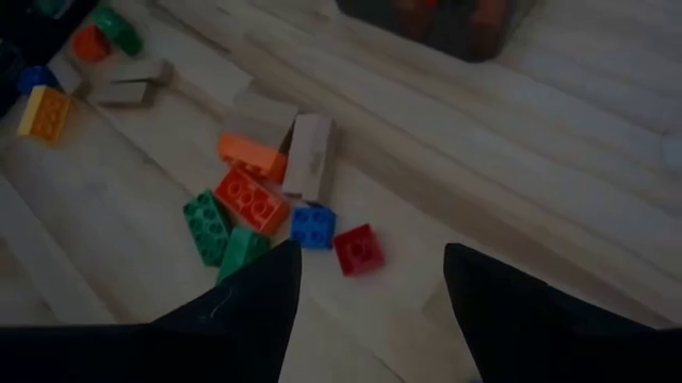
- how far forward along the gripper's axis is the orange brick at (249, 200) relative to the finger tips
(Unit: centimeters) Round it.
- 19cm
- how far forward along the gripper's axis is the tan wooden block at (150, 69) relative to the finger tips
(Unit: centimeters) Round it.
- 32cm
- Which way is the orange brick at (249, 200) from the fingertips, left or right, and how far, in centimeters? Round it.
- 9cm left
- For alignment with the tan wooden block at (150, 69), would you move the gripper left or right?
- left
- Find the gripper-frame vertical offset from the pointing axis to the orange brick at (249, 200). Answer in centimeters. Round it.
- 6cm down
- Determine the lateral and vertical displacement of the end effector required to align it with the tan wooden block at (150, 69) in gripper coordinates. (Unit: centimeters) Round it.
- 23cm left, 5cm up
